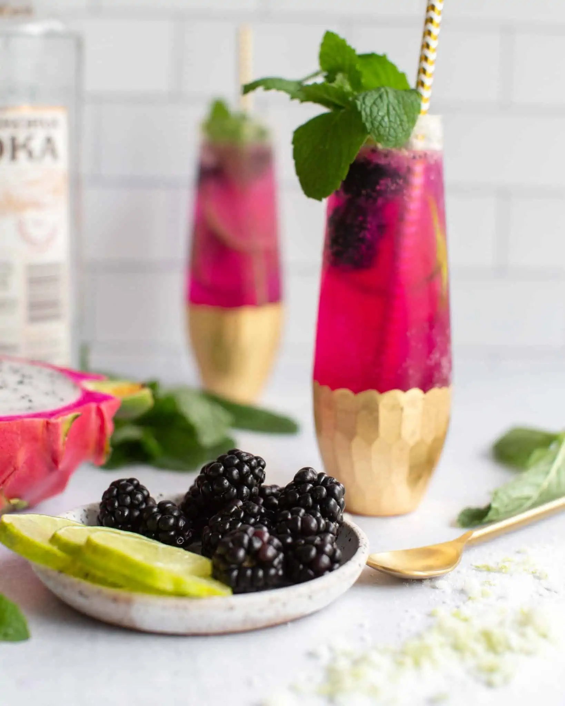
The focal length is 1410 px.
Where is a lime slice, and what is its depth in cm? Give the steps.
Position in the image: (150, 564)
Edges: (83, 547), (230, 589)
Span in pixels = sqrt((230 - 83)^2 + (589 - 547)^2) = 153 px
Actual span ≈ 4.7 cm
Distance from the camera = focal length * actual span / span in pixels = 1410 * 4.7 / 153 = 43.3 cm
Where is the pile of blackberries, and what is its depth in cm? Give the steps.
Position in the image: (240, 521)
Edges: (100, 504), (337, 532)
Span in pixels = sqrt((337 - 100)^2 + (532 - 504)^2) = 239 px
Actual span ≈ 8.0 cm
Distance from the camera = focal length * actual span / span in pixels = 1410 * 8.0 / 239 = 47.2 cm
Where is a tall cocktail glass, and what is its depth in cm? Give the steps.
Position in the image: (384, 327)
Edges: (376, 513), (421, 118)
Span in pixels = sqrt((421 - 376)^2 + (513 - 118)^2) = 398 px
Actual span ≈ 15.1 cm
Distance from the camera = focal length * actual span / span in pixels = 1410 * 15.1 / 398 = 53.5 cm
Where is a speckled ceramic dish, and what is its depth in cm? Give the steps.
Position in the image: (208, 608)
Edges: (61, 599), (355, 580)
Span in pixels = sqrt((355 - 61)^2 + (599 - 580)^2) = 295 px
Actual span ≈ 9.1 cm
Distance from the camera = focal length * actual span / span in pixels = 1410 * 9.1 / 295 = 43.5 cm
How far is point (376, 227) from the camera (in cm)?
52.3
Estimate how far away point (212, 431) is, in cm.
61.9
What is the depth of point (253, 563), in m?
0.443
